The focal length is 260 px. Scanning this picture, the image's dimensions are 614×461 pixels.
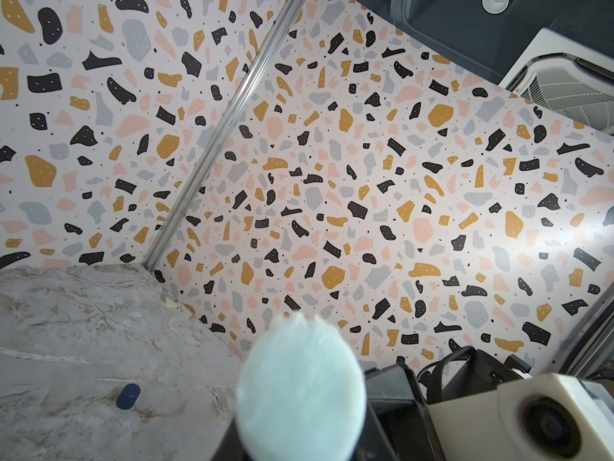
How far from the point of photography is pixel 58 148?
0.48 meters

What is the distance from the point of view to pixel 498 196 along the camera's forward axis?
0.65 m

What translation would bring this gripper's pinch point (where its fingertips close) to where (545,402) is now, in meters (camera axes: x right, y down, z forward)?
(0.102, 0.013, 0.014)

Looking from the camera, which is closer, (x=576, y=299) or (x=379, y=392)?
(x=379, y=392)

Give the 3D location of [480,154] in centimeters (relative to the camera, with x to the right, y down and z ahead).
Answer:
(44.9, -18.2, 67.6)

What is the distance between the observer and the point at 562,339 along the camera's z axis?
57.4 cm

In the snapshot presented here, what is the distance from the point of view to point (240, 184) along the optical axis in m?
0.78

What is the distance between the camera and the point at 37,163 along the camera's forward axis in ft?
1.52

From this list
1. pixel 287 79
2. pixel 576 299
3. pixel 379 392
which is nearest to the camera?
pixel 379 392

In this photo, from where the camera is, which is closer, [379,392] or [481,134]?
[379,392]

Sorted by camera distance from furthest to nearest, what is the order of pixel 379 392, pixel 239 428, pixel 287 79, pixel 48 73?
pixel 287 79 → pixel 48 73 → pixel 379 392 → pixel 239 428

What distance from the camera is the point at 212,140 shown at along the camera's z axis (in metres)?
0.77

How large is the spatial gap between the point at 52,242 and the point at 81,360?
0.921ft

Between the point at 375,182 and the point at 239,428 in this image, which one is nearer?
the point at 239,428

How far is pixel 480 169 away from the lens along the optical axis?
26.42 inches

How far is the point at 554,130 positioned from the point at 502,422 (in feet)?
2.63

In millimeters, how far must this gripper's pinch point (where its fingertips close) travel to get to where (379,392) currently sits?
62

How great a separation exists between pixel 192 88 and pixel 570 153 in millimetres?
924

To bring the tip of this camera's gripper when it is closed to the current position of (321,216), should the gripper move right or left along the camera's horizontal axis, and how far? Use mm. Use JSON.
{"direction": "right", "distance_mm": 39}

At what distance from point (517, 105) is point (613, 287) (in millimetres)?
450

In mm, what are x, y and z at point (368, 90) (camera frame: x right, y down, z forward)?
(171, -361, 735)

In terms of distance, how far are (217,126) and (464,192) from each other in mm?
702

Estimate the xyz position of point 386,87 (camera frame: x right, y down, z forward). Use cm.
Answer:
(22.0, -36.6, 73.0)

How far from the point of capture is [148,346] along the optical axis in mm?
520

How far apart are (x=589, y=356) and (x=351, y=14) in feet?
3.19

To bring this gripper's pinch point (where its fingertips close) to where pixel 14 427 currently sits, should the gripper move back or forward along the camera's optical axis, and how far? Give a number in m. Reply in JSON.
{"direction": "forward", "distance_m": 0.208}

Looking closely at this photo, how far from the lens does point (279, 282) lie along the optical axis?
736 millimetres
